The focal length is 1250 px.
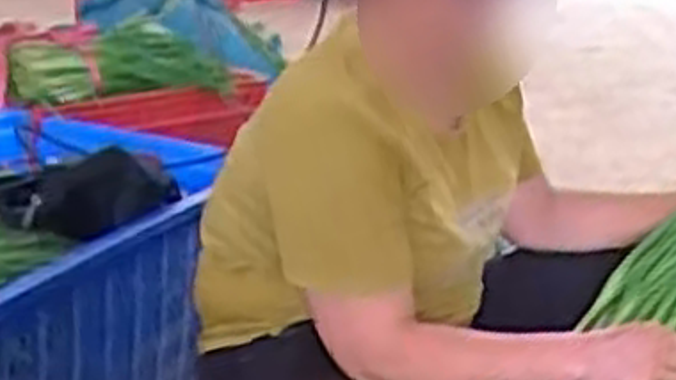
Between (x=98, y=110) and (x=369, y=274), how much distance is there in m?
1.074

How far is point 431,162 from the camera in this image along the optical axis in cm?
131.3

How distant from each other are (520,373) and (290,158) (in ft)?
1.100

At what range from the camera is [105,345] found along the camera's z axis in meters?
1.530

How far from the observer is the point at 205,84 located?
2.832 metres

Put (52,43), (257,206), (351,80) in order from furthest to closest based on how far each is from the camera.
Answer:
1. (52,43)
2. (257,206)
3. (351,80)

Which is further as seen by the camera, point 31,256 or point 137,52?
point 137,52

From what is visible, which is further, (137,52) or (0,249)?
(137,52)

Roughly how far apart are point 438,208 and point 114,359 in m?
0.485

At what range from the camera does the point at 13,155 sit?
188.6 cm

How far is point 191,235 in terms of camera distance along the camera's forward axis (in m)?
1.644

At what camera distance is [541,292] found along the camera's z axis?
5.386ft

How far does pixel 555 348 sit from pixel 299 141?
351 millimetres

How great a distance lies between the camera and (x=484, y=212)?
1424mm

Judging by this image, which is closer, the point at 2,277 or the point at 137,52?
the point at 2,277

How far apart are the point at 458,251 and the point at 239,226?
0.862ft

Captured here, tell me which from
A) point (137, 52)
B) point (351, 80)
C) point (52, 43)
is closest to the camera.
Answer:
point (351, 80)

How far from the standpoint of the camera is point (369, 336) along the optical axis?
4.266 ft

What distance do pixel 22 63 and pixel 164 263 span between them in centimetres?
108.5

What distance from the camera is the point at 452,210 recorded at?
136.6 cm

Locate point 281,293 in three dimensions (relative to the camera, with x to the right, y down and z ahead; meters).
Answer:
(-0.060, 0.113, 1.377)

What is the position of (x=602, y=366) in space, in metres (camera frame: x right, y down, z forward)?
(0.278, 0.187, 1.309)

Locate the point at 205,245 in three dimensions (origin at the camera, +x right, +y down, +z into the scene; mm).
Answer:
(-155, 66, 1499)
